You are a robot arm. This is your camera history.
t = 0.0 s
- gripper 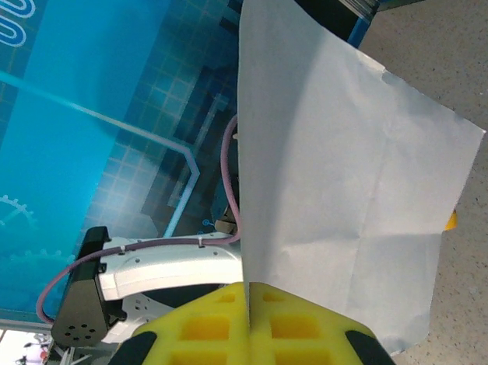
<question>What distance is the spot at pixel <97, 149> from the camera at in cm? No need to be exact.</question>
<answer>around 66 centimeters</answer>
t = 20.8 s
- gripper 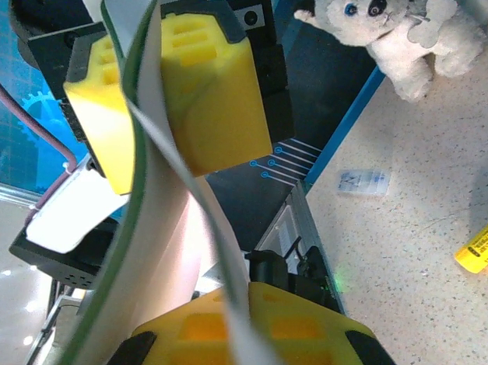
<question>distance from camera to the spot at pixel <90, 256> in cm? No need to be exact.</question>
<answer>around 41 centimeters</answer>
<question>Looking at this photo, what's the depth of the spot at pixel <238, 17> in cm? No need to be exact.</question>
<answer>around 14 centimeters</answer>
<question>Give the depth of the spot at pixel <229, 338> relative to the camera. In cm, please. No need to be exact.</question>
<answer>around 6 centimeters</answer>
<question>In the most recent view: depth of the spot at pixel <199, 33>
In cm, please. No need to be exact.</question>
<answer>around 9 centimeters</answer>
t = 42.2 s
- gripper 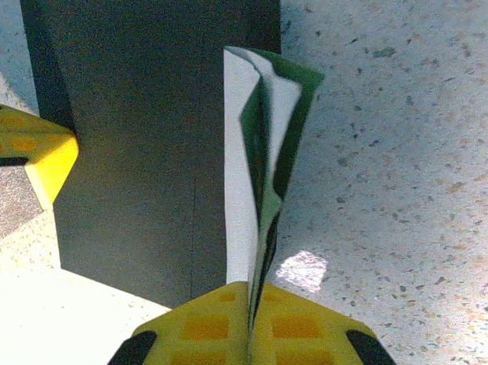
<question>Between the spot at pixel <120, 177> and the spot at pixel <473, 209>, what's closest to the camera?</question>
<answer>the spot at pixel <473, 209></answer>
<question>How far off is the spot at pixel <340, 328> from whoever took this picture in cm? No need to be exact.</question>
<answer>around 6 centimeters</answer>
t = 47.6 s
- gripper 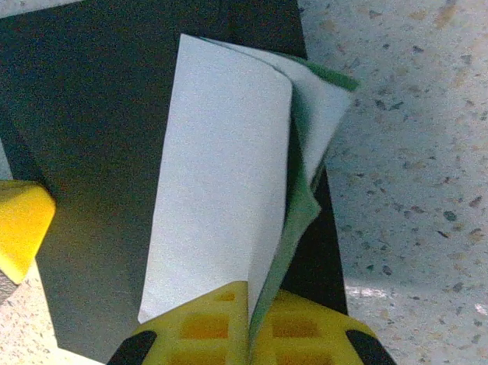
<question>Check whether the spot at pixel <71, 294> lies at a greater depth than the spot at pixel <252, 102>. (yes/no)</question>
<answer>yes</answer>
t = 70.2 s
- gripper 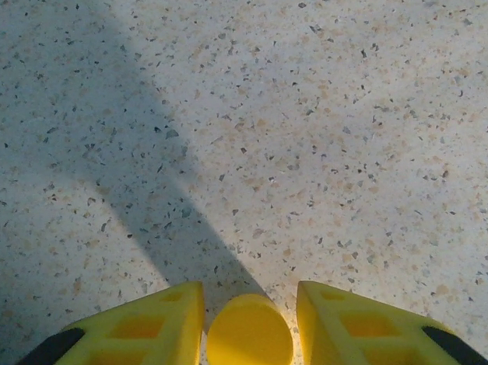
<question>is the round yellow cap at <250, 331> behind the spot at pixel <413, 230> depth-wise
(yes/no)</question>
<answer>no</answer>
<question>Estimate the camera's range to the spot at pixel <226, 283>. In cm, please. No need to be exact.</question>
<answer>around 11 centimeters</answer>
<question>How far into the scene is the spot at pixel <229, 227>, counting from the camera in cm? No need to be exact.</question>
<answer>around 12 centimeters</answer>
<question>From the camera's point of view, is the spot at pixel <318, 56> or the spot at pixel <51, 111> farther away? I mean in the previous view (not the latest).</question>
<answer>the spot at pixel <51, 111></answer>
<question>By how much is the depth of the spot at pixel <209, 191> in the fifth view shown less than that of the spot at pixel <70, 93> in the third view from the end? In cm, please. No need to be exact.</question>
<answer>4 centimeters</answer>
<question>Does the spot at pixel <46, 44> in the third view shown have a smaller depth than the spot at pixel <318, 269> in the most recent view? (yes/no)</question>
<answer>no</answer>
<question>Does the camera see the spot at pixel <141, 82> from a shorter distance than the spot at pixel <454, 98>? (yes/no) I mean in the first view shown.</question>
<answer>no</answer>
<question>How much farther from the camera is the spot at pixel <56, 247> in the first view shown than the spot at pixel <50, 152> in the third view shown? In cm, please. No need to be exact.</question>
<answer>54 centimeters</answer>
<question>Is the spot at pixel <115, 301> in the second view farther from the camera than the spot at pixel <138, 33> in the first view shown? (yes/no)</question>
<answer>no</answer>
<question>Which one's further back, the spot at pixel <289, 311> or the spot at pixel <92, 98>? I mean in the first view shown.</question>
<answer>the spot at pixel <92, 98></answer>
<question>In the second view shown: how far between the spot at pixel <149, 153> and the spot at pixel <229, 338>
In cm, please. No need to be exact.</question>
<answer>around 4 centimeters</answer>
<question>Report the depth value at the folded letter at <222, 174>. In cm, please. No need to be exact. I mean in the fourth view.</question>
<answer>around 10 centimeters</answer>
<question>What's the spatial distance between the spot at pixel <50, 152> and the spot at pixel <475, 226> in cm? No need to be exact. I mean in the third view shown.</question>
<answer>around 19 centimeters</answer>
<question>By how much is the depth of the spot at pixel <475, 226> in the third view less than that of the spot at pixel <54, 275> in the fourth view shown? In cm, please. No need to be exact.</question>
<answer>4 centimeters</answer>
